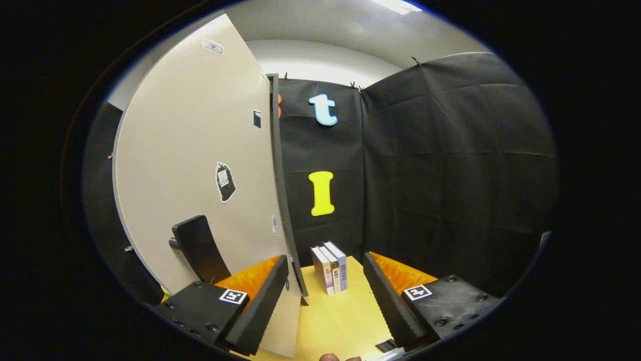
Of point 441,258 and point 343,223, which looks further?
point 343,223

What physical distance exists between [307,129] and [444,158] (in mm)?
624

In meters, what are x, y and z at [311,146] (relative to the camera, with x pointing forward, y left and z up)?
(0.759, 0.060, 0.220)

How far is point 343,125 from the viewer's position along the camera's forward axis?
79.8 centimetres

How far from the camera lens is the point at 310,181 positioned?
0.776 meters

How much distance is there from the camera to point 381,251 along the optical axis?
2.770 ft

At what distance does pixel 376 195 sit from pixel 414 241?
1.127 ft

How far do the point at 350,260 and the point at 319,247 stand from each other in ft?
0.936

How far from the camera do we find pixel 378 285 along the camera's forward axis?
0.312 ft

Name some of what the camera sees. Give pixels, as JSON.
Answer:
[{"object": "black handle", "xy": [198, 248]}, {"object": "shoe cabinet door", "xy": [195, 150]}]

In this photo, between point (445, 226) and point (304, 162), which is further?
point (304, 162)

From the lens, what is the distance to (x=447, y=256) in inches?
19.23

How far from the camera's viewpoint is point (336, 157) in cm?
80.6

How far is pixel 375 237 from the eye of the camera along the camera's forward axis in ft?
2.804

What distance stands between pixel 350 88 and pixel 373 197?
2.408 feet

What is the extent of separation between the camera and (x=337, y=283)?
49.9 centimetres

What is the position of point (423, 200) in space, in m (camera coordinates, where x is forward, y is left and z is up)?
(0.610, -0.423, -0.065)
